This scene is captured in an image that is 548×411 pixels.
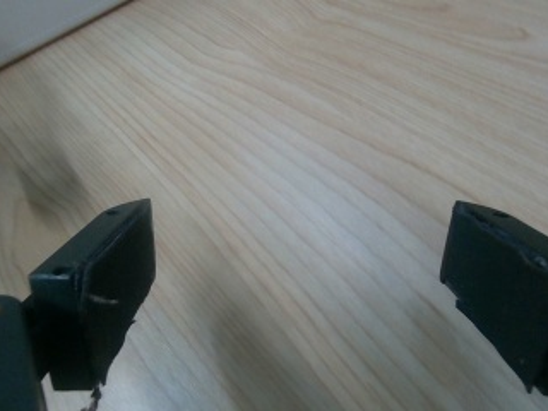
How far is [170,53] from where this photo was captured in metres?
0.21

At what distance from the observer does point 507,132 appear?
0.477ft

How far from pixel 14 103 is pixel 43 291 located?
189mm

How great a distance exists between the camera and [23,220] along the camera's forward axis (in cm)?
15.3

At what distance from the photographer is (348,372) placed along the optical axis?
0.347 feet

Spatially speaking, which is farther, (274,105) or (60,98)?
(60,98)

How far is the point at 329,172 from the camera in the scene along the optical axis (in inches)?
5.79

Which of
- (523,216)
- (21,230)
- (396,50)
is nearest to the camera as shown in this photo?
(523,216)

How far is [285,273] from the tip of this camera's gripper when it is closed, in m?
0.02

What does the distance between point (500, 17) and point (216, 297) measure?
192 millimetres

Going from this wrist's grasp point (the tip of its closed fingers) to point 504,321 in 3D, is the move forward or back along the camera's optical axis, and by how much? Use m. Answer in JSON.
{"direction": "back", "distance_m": 0.036}

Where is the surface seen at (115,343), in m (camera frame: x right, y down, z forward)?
(-0.031, 0.027, 0.072)

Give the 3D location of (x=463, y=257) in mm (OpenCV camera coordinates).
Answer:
(44, 12, 88)

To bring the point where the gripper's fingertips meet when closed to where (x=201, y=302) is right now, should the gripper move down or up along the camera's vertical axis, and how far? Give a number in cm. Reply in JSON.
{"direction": "down", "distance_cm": 2.6}

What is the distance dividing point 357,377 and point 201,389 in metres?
0.04

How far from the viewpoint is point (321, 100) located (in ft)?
0.56

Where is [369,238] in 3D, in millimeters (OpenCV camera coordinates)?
(32, 11, 128)

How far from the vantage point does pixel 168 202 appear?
0.487ft

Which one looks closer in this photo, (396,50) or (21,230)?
(21,230)

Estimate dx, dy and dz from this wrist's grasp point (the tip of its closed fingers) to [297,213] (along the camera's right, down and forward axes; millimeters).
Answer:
(3, -4, 25)

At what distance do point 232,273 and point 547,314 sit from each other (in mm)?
87

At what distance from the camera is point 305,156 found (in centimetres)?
15.3

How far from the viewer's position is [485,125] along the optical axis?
149mm

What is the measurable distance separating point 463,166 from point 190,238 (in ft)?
0.34

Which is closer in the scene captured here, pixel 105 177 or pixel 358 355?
pixel 358 355

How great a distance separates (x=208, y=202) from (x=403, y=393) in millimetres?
91

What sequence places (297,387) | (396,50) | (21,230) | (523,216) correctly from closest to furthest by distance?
(297,387)
(523,216)
(21,230)
(396,50)
